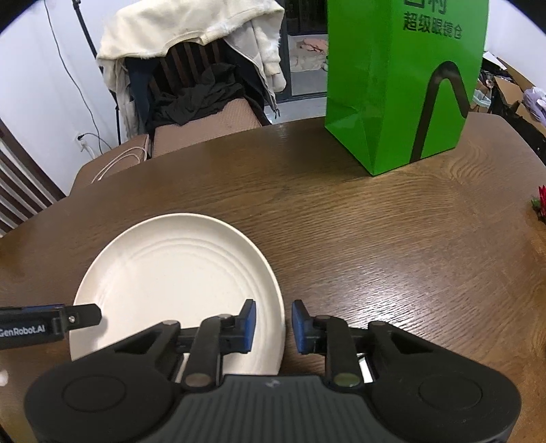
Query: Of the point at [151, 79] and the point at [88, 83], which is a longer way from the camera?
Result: Of the point at [151, 79] and the point at [88, 83], the one with the larger depth is the point at [88, 83].
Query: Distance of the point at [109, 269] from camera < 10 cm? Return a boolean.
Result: False
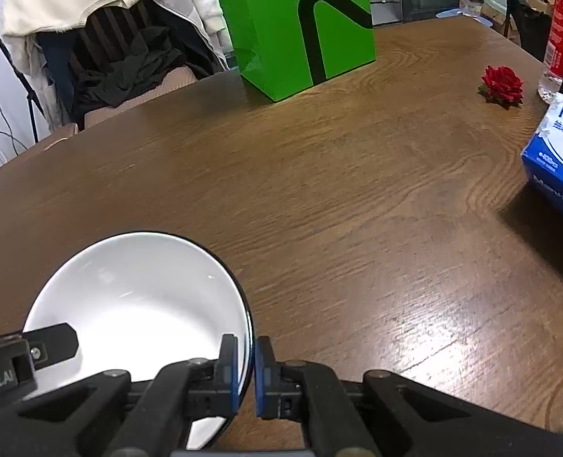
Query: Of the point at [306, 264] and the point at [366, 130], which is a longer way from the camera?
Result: Of the point at [306, 264] and the point at [366, 130], the one with the larger depth is the point at [366, 130].
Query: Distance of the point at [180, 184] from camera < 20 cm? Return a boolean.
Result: False
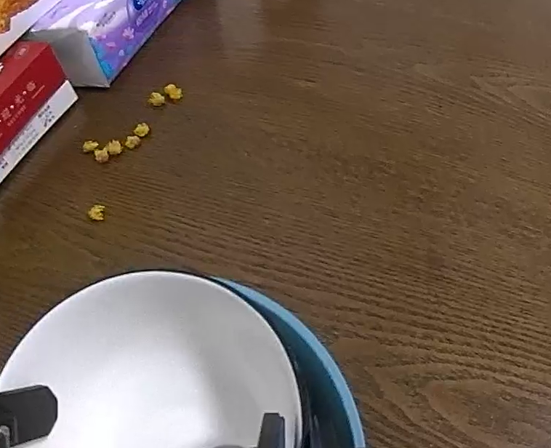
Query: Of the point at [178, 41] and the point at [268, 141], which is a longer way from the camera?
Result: Of the point at [178, 41] and the point at [268, 141], the one with the larger depth is the point at [178, 41].
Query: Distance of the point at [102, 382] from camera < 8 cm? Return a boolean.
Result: False
